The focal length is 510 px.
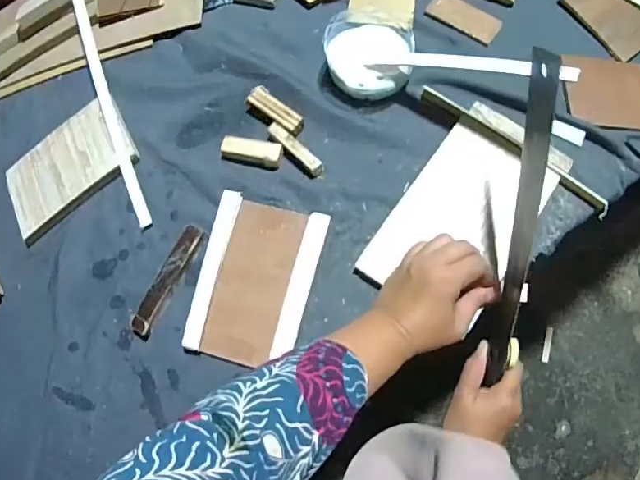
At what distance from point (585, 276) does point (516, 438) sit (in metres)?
0.451

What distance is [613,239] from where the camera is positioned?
115.9cm

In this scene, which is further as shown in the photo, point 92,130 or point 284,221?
point 92,130

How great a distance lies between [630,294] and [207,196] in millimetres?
1140

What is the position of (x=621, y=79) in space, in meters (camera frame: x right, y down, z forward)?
(0.325, -0.188, 0.465)

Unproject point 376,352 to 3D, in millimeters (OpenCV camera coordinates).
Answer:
(43, 86, 382)

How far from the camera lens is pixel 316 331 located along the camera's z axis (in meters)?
0.454

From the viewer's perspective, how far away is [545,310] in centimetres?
114.7

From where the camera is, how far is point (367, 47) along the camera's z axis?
492 millimetres

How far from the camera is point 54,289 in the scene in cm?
49.8

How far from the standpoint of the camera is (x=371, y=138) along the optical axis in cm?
49.8

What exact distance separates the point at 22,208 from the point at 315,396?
0.425 m

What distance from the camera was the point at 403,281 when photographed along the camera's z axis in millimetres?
405

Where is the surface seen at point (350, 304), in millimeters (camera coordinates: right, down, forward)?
(28, 60, 464)

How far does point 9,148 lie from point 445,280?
54.6 centimetres

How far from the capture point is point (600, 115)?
46.6 centimetres

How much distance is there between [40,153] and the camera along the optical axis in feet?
1.736

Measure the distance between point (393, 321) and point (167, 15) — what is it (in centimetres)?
45.3

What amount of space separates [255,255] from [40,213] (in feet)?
0.876
